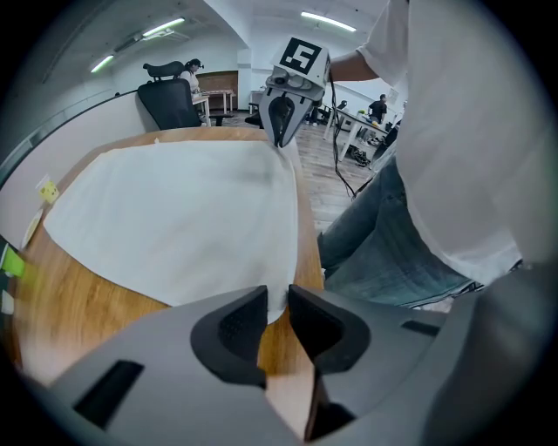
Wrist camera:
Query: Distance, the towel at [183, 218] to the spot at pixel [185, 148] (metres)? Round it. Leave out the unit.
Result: 0.21
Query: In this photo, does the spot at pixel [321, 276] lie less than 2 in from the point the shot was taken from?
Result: No
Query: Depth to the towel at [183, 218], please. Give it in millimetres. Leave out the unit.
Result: 137
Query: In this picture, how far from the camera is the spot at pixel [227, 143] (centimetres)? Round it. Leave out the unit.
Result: 26
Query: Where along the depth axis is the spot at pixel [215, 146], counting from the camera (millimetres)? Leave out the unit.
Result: 249
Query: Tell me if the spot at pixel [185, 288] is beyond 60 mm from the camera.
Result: Yes
